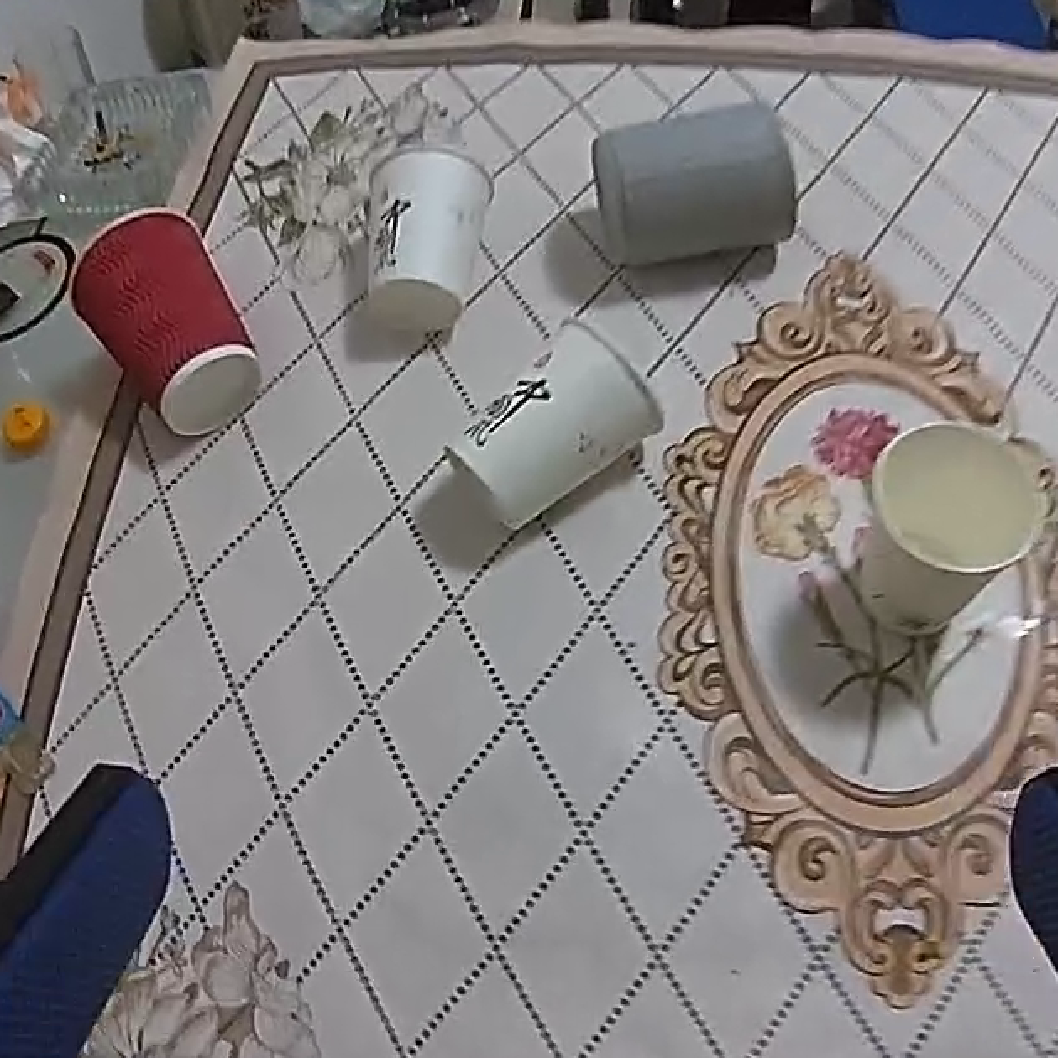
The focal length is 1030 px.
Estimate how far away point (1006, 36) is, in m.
1.570
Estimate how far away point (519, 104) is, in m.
0.683
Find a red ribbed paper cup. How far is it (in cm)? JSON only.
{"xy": [151, 293], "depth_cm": 50.9}
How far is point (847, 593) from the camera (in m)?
0.480
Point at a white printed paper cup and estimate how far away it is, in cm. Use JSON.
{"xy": [430, 193], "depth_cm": 55.1}
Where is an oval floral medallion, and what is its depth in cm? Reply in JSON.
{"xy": [870, 754], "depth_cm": 43.8}
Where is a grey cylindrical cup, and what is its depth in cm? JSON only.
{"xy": [682, 185], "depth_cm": 53.9}
